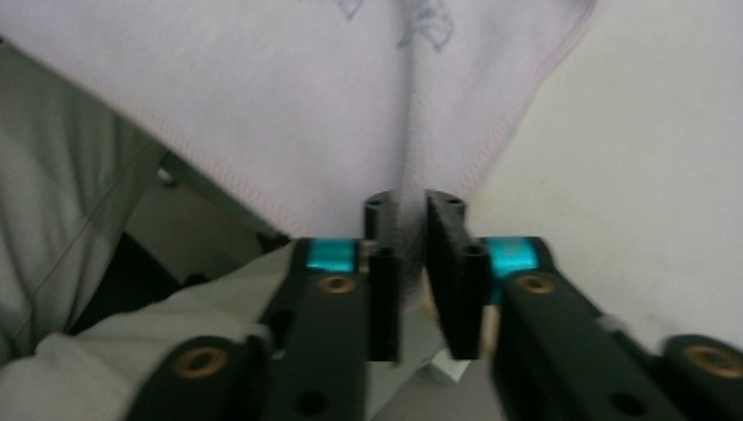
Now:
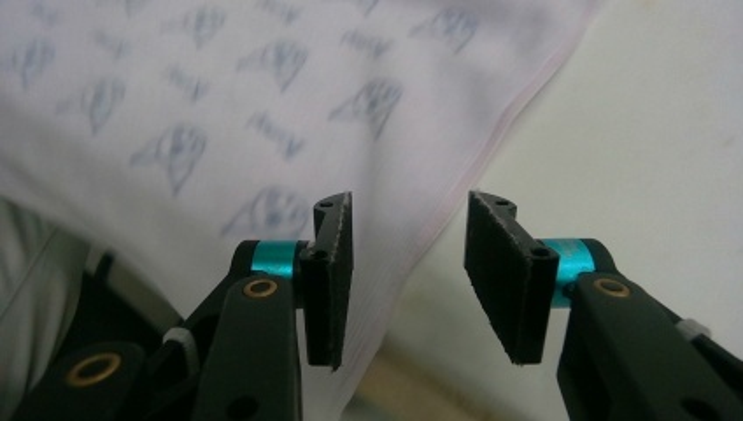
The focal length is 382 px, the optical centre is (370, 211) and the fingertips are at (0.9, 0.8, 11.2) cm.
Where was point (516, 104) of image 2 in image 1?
[553, 55]
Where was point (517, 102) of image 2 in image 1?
[554, 54]
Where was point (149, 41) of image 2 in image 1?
out of view
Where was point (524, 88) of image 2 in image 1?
[559, 43]
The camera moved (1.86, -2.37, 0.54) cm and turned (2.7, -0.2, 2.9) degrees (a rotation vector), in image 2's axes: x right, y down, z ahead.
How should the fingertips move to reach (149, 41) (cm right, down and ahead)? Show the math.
Same point in image 1: out of view, so can't triangulate
Estimated depth: about 17.5 cm
Right of the camera = (x - centre x) * depth / focal length = (149 - 370) * 17.5 / 382 = -10.1 cm
Down from the camera = (y - centre y) * depth / focal length = (41 - 211) * 17.5 / 382 = -7.8 cm
From the fingertips = (right, down, depth) - fingertips = (-10.1, -7.8, 17.5) - (0.9, 0.8, 11.2) = (-11.0, -8.6, 6.3) cm
If I closed now, would that point be between the fingertips? no
